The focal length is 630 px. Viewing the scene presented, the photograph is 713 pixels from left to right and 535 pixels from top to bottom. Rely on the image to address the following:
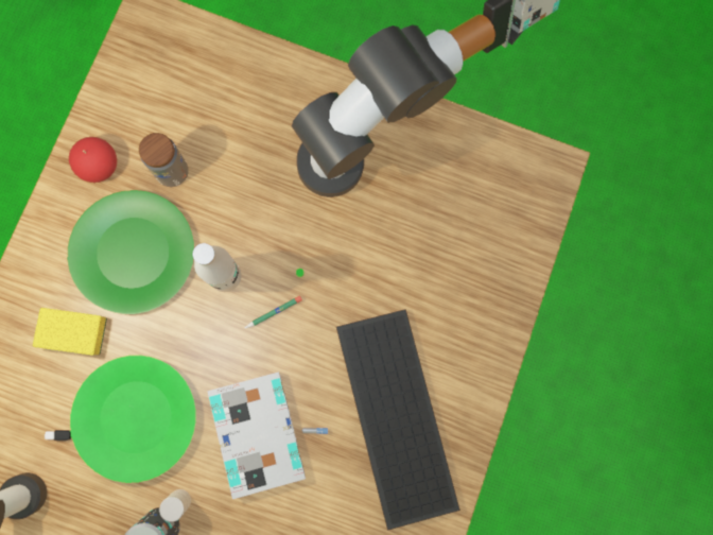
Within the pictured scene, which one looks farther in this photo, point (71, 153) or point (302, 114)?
point (71, 153)

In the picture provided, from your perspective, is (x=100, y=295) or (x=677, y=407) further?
(x=677, y=407)

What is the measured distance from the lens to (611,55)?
7.544 feet

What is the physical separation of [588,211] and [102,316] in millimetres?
1688

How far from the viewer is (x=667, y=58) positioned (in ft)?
7.587

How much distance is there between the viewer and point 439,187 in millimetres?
1195

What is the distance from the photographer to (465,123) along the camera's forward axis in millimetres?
1218

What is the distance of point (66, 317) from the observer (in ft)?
3.517

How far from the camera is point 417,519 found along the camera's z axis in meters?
1.088

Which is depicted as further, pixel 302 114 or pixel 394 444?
pixel 394 444

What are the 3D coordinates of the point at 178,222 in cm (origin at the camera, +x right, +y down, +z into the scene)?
(-32.3, -8.2, 113.6)

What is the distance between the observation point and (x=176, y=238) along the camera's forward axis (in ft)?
3.724

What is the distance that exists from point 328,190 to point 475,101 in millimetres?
1269

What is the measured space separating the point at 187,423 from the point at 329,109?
0.580 m

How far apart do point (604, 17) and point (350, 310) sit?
1773 millimetres

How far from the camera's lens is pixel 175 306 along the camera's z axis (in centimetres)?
112.7

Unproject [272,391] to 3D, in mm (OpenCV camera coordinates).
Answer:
(-147, 215, 1094)
